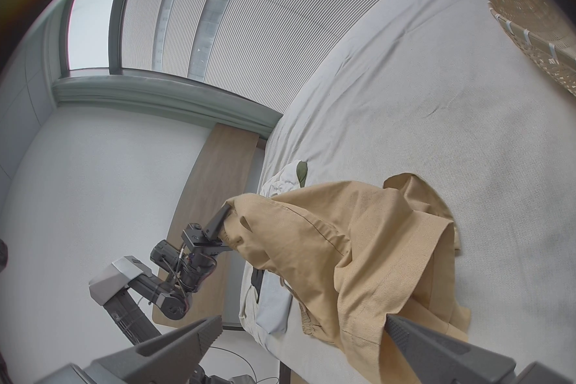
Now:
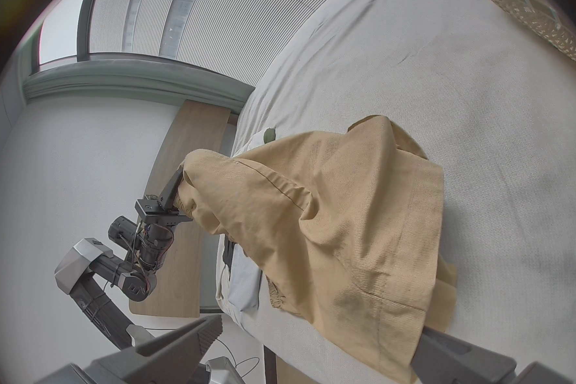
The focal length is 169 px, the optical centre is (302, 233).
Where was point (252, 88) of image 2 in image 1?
[280, 115]
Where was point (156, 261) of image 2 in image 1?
[196, 285]
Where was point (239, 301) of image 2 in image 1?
[268, 324]
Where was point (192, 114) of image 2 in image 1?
[223, 138]
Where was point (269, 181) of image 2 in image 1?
[315, 228]
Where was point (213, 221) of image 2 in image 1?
[261, 258]
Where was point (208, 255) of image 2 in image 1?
[233, 275]
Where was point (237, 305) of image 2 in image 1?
[265, 327]
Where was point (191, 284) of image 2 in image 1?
[215, 301]
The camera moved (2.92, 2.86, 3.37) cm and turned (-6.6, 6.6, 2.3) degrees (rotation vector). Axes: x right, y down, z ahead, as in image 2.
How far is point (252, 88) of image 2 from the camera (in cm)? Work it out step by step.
Same point in image 1: (280, 115)
Lens distortion: too large to triangulate
Estimated depth: about 97.9 cm
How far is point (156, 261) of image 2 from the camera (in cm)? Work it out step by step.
Same point in image 1: (196, 285)
Lens distortion: too large to triangulate
Estimated depth: about 26.9 cm
